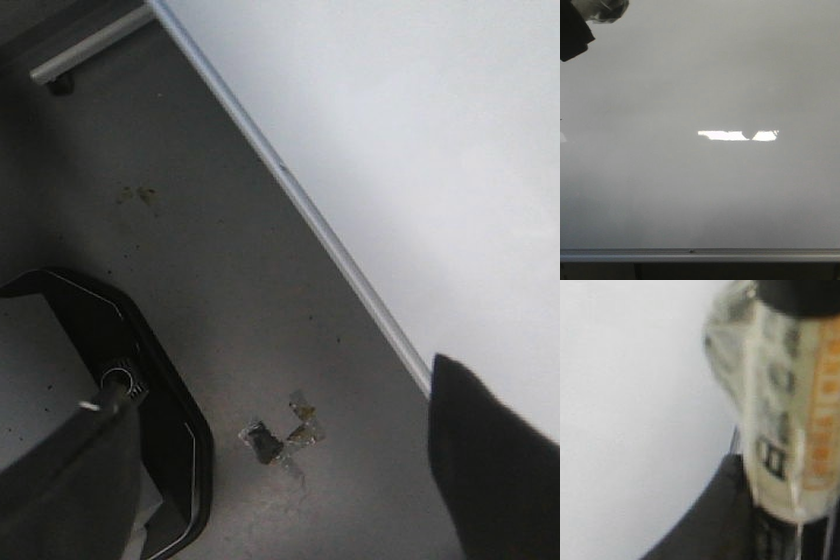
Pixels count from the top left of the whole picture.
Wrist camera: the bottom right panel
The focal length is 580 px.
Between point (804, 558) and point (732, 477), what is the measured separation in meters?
0.020

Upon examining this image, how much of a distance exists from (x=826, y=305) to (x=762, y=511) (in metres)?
0.045

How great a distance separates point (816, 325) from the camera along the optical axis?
0.252ft

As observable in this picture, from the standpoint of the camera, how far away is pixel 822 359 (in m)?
0.082

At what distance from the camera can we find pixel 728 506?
0.327 feet

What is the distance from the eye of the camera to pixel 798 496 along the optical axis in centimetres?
10.0

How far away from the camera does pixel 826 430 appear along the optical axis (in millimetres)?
91

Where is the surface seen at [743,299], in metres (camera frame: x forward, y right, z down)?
(0.087, 0.006, -0.018)

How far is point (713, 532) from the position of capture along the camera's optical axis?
0.091 metres

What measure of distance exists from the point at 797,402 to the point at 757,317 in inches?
0.59

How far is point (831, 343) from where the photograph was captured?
0.260 ft

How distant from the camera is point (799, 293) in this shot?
0.241 ft

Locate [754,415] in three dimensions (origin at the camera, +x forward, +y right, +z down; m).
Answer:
(0.096, 0.009, -0.001)
